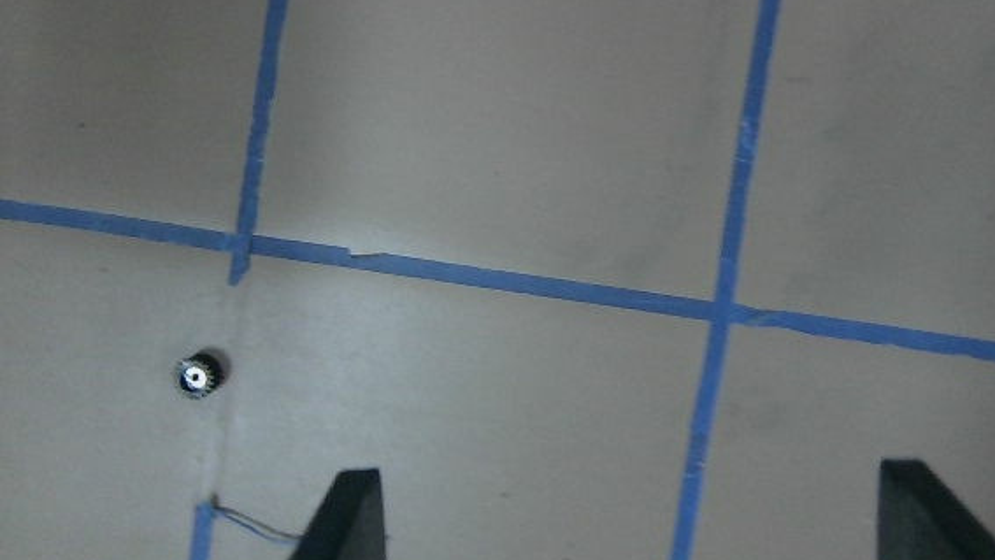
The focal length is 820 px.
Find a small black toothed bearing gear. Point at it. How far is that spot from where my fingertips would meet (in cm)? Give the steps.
Where the fingertips would meet: at (625, 483), depth ~ 16.0 cm
Small black toothed bearing gear: at (200, 373), depth ~ 41.7 cm
Ahead = object depth - fingertip depth = 41.7 - 16.0 = 25.7 cm
Right of the fingertips ~ -19.8 cm
Down from the fingertips ~ 3.6 cm
Total distance = sqrt(ahead**2 + right**2 + down**2) = sqrt(25.7**2 + (-19.8)**2 + 3.6**2) = 32.6 cm
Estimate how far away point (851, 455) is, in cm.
41.3
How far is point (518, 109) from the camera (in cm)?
41.0
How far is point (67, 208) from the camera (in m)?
0.419
